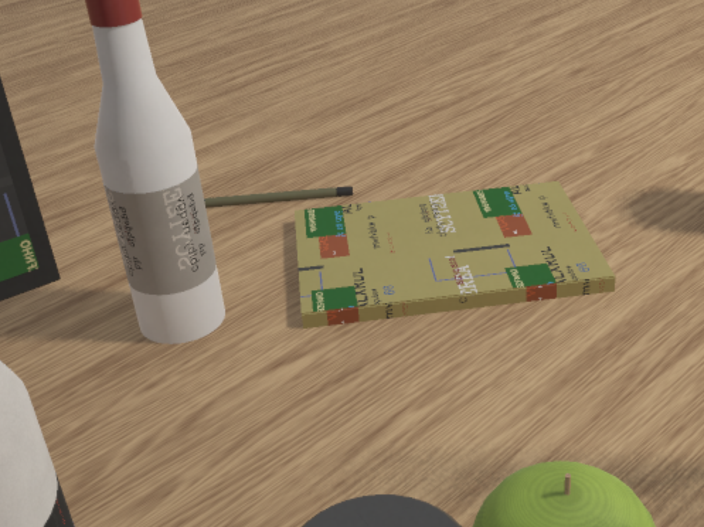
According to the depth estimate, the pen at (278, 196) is 81.0 cm from the camera.
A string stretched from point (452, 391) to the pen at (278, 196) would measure 29.3 cm.
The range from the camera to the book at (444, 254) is 69.6 cm.
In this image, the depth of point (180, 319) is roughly 64.0 cm.
